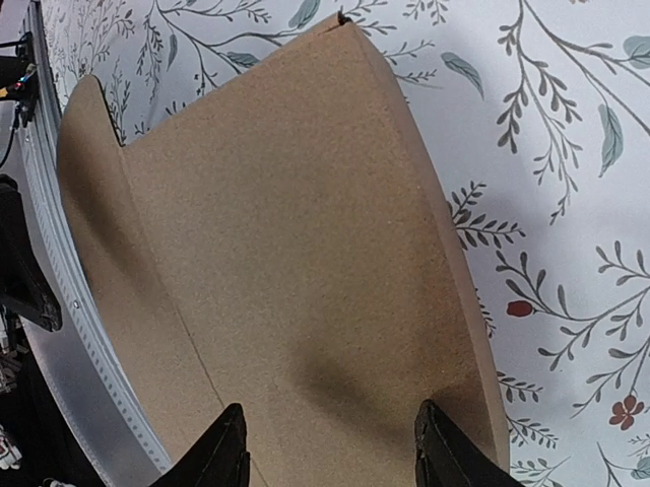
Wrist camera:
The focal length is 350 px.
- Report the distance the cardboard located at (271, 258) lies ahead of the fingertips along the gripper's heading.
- approximately 1.6 in
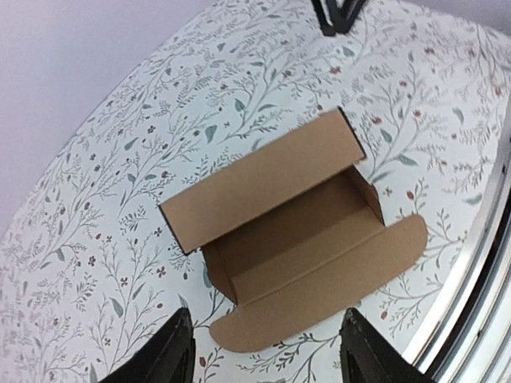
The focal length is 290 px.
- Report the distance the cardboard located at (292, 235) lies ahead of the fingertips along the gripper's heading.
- approximately 7.2 in
